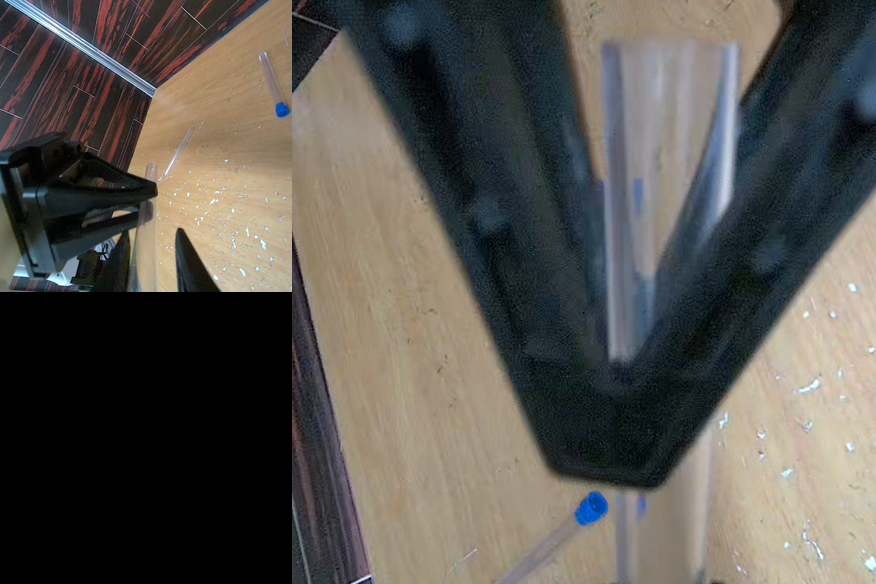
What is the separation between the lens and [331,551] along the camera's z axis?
524 millimetres

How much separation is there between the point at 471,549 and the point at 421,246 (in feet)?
0.749

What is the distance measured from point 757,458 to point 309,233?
472mm

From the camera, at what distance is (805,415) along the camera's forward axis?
25.6 cm

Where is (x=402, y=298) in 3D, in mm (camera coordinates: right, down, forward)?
(-148, 7, 458)

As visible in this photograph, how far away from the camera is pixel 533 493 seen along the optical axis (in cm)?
36.6

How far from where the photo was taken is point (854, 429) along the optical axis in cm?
24.2

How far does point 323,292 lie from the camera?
53.1 centimetres

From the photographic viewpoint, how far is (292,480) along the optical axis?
0.534 metres

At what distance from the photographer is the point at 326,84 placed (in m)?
0.527

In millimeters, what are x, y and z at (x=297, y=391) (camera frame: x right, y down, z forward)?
(-283, 95, 558)

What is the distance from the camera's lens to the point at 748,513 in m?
0.273

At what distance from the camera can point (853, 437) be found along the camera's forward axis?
24.2cm

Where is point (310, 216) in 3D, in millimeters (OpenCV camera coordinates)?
(-259, -66, 543)

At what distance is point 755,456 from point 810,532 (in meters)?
0.045

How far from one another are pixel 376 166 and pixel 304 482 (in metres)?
0.299
